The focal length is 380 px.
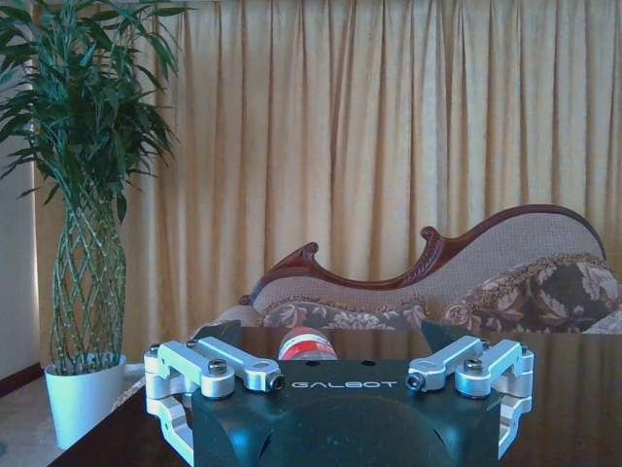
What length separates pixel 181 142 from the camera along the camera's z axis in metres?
2.38

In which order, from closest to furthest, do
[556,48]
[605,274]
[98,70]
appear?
[605,274], [98,70], [556,48]

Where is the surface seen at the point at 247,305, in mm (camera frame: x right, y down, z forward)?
(-311, 317, 1813)

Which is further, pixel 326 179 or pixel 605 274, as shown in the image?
pixel 326 179

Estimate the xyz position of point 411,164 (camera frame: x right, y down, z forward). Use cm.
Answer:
(59.5, -44.7, 231.3)

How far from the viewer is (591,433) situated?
0.34 m

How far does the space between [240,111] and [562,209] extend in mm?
1829

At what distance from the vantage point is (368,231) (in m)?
2.34

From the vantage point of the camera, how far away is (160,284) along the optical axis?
7.864 feet

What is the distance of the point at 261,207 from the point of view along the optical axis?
2376 mm

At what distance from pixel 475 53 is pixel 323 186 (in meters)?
1.22

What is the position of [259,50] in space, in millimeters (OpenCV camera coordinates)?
(-327, -1162, 2344)

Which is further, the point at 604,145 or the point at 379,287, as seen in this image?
the point at 604,145

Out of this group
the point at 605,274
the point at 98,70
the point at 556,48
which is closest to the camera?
the point at 605,274

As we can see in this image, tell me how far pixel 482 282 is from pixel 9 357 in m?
2.65

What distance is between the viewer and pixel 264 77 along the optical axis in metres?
2.35

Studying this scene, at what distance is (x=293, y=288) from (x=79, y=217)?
101.3 centimetres

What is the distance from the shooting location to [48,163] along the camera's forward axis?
1.67m

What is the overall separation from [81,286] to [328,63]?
1830mm

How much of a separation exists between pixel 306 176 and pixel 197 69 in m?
0.95

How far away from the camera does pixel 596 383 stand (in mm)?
434

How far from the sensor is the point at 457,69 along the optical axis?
2310 mm
